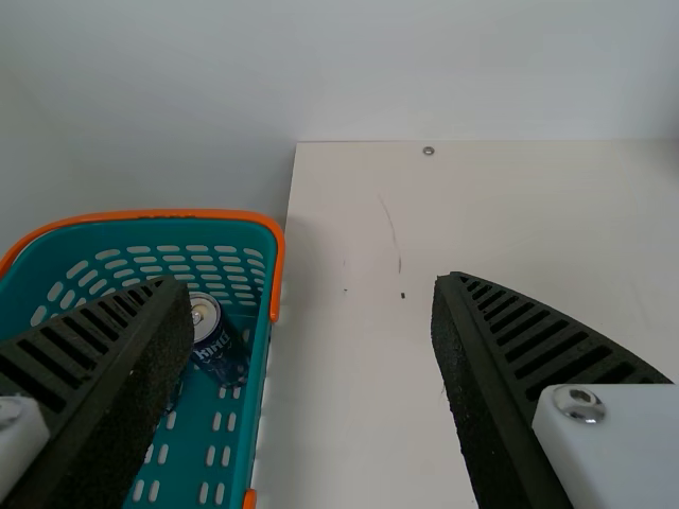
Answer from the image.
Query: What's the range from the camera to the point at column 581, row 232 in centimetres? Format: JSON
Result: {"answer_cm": 44.3}
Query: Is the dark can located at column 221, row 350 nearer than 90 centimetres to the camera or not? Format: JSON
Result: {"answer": true}
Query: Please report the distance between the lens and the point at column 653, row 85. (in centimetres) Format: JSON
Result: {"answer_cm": 45.5}
